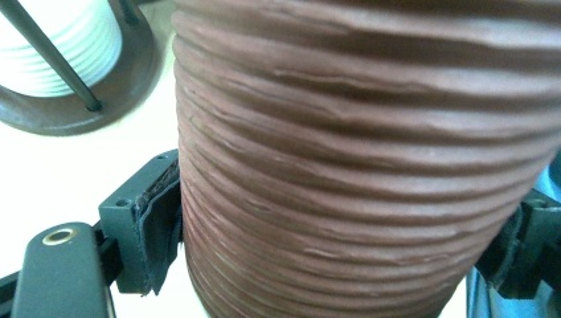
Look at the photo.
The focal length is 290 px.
Query: Looking at this photo, is pixel (543, 253) or pixel (119, 13) farther from where the picture was taken?
Result: Pixel (119, 13)
Query: Check the photo: how much farther is pixel (179, 297) than pixel (499, 251)?
Result: 3.4 in
Query: For this image, determine the depth of pixel (152, 138).
Result: 7.0 in
Query: Let me know the depth of pixel (81, 265).
Result: 2.0 in
Query: At what distance from the camera does pixel (77, 53) appear?
Result: 5.7 in
Query: What is the true 3D distance from pixel (81, 265) to pixel (499, 251)?
Result: 3.6 in
Query: Work out how far pixel (179, 297) is from pixel (119, 13).
Result: 7.0 in
